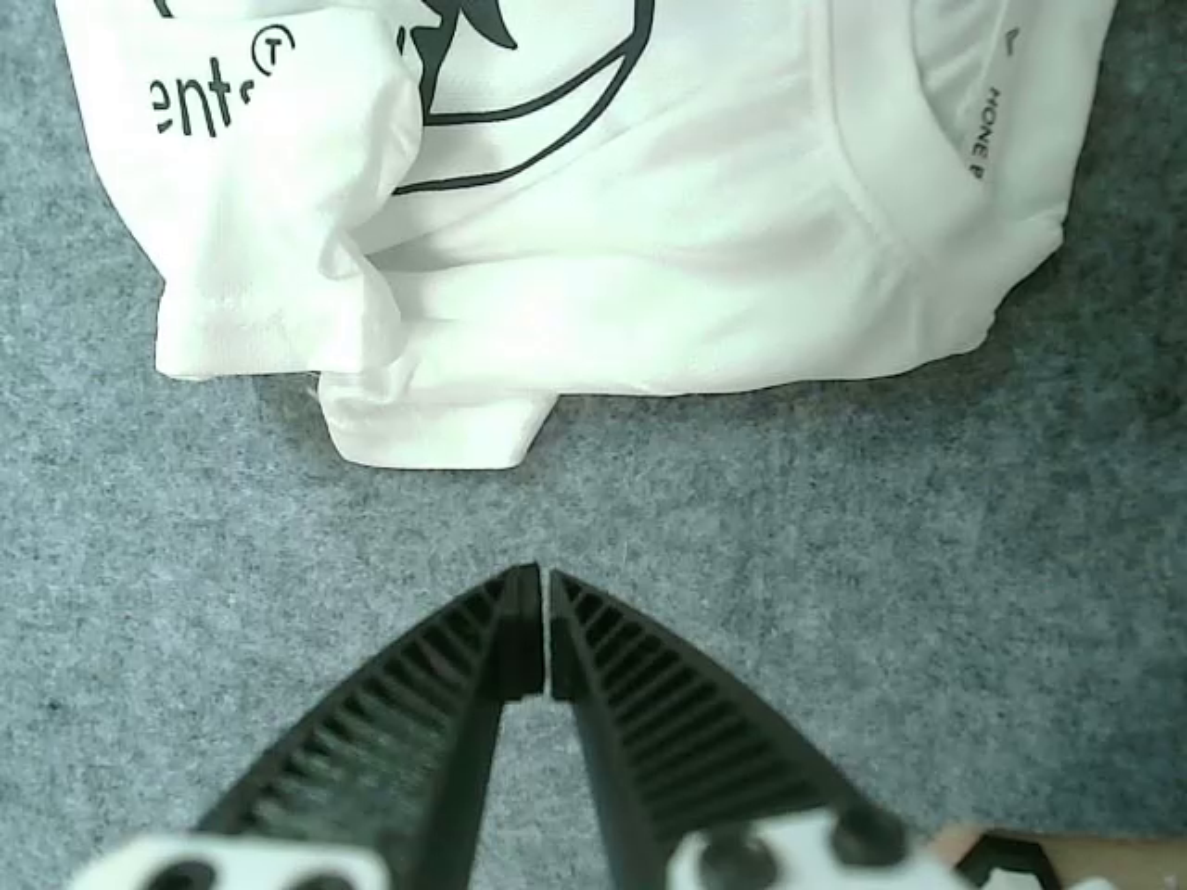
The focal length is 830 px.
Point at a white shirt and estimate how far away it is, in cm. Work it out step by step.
Location: (612, 223)
Edge pixels: (132, 234), (1061, 234)
Size in the image = 1061 - 132 = 929 px
True size ≈ 23.3 cm
Depth = focal length × true size / size in the image = 830 × 23.3 / 929 = 20.8 cm
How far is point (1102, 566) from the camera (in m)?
0.194
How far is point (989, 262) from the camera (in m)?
0.180
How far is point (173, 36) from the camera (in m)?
0.206
